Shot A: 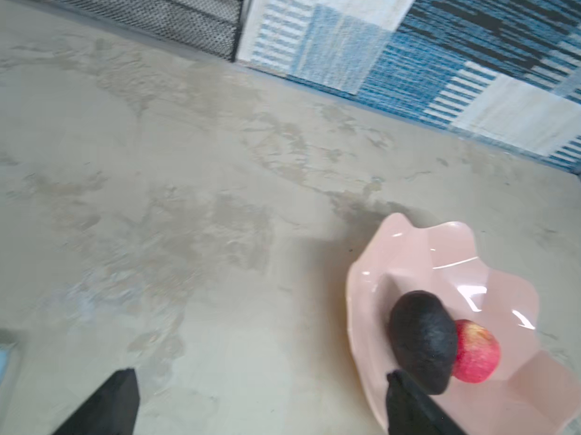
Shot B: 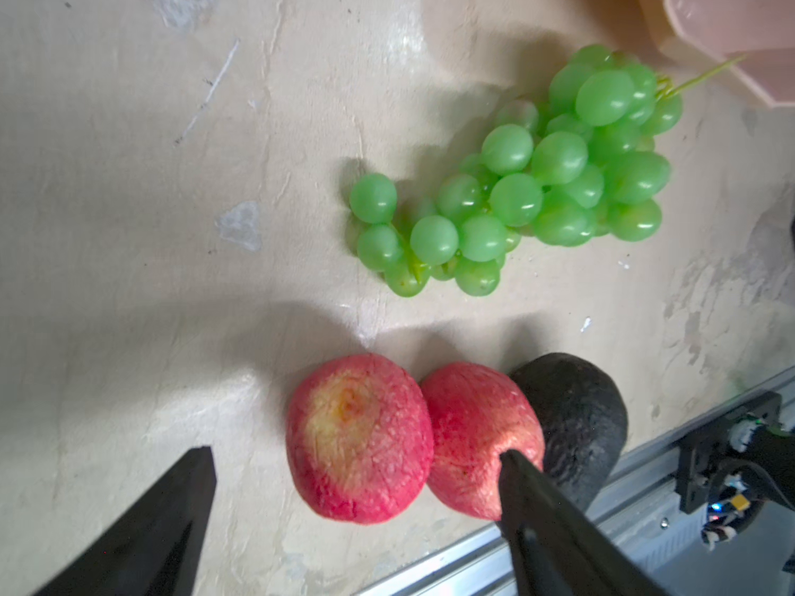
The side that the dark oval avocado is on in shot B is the right.
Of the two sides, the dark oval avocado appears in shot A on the right.
